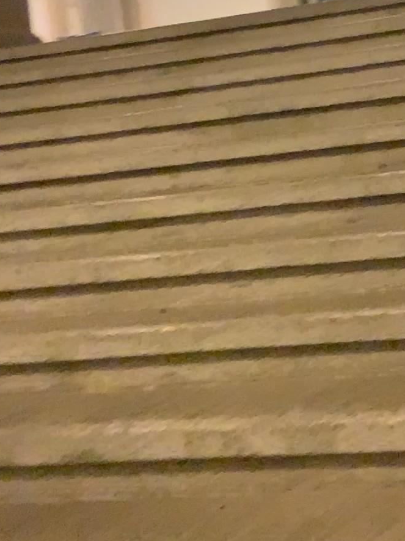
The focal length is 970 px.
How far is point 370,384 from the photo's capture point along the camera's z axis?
216 cm

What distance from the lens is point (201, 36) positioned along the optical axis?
4549mm

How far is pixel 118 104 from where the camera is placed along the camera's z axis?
4009 mm

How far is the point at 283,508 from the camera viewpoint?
192cm

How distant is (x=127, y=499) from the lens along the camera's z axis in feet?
6.77

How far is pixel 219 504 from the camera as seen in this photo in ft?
6.51

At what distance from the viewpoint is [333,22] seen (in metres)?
4.27

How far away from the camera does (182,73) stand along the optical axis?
4.16m

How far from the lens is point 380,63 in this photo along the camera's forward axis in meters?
3.75
